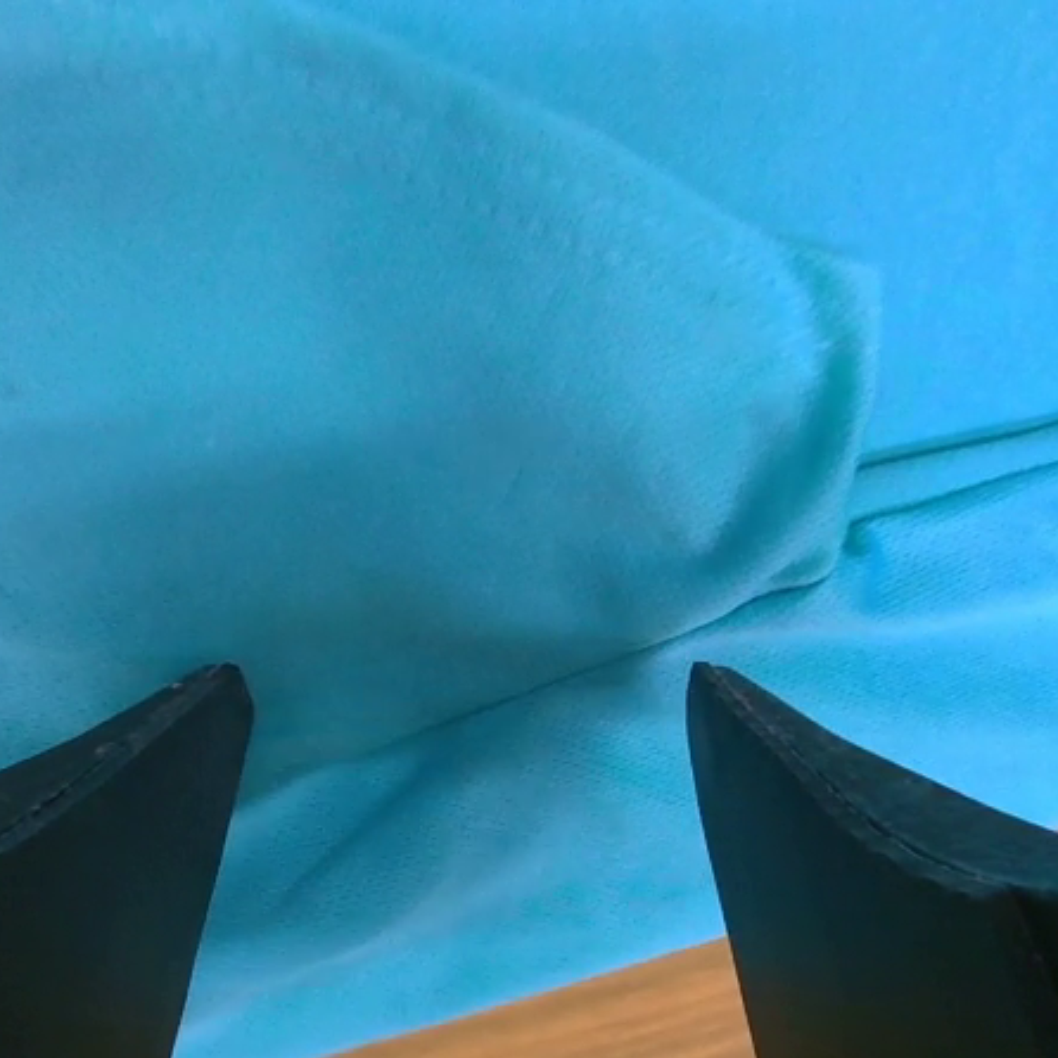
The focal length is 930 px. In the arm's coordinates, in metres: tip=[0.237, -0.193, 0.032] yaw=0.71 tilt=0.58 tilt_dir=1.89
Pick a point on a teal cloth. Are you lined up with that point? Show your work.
Teal cloth: pixel (193, 330)
Where the gripper would land: (451, 652)
Gap right in the picture ≈ -0.037 m
Gap up in the picture ≈ 0.055 m
Picture right, in the arm's axes = (cos(yaw), sin(yaw)) = (cos(0.71), sin(0.71)) = (0.758, 0.652)
Picture up, in the arm's axes = (-sin(yaw), cos(yaw)) = (-0.652, 0.758)
Move = gap right * picture right + gap up * picture up = -0.037 * (0.758, 0.652) + 0.055 * (-0.652, 0.758) = (-0.064, 0.018) m
Goal = tip + move = (0.237, -0.193) + (-0.064, 0.018) = (0.173, -0.175) m
Distance to move = sqrt((-0.064)^2 + 0.018^2) = 0.066 m
Lined up (within 0.02 m)? 0.066 >= 0.02, so no
